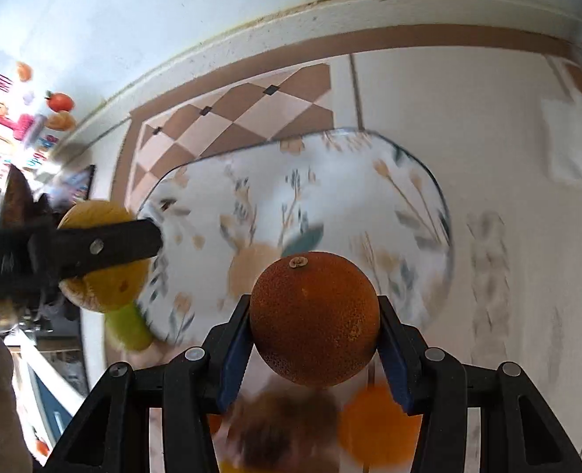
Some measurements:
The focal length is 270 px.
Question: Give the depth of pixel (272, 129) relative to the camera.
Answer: 9.4 in

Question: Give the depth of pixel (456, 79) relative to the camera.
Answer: 7.1 in

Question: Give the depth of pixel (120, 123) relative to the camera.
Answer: 14.4 in

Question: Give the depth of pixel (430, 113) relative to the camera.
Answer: 7.3 in

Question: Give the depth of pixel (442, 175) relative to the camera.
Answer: 6.9 in

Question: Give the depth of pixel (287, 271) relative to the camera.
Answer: 3.8 in

